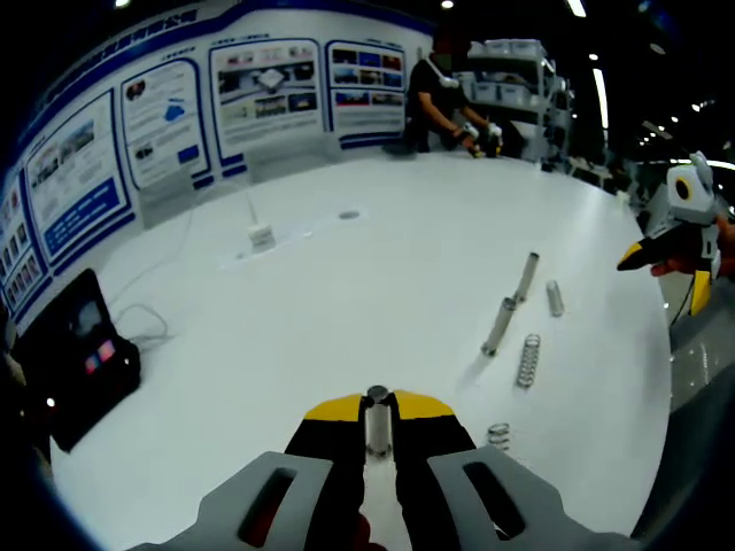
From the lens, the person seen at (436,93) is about 1036 mm away.
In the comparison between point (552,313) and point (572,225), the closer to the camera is point (552,313).
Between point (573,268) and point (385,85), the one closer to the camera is point (573,268).
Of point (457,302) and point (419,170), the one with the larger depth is point (419,170).
